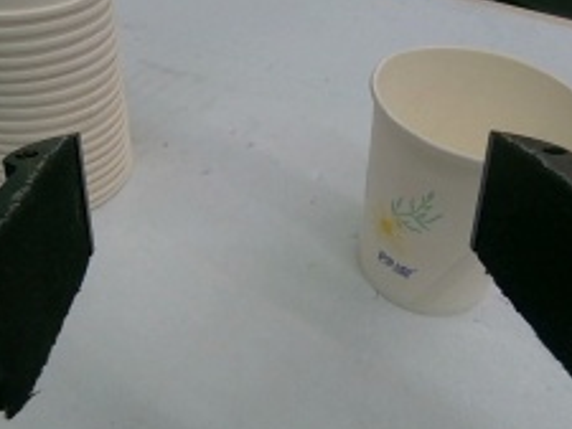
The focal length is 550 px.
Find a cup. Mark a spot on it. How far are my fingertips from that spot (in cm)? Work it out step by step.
Where the fingertips would meet: pixel (282, 229), depth ≈ 11.2 cm
Cup: pixel (453, 92), depth ≈ 21.4 cm
Forward = object depth - fingertip depth = 21.4 - 11.2 = 10.2 cm
Right of the fingertips ≈ 7.5 cm
Down from the fingertips ≈ -4.7 cm
Straight-line distance = sqrt(forward^2 + right^2 + down^2) = sqrt(10.2^2 + 7.5^2 + (-4.7)^2) = 13.5 cm
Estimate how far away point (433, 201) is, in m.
0.18
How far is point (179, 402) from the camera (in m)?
0.18
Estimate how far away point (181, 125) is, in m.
0.30
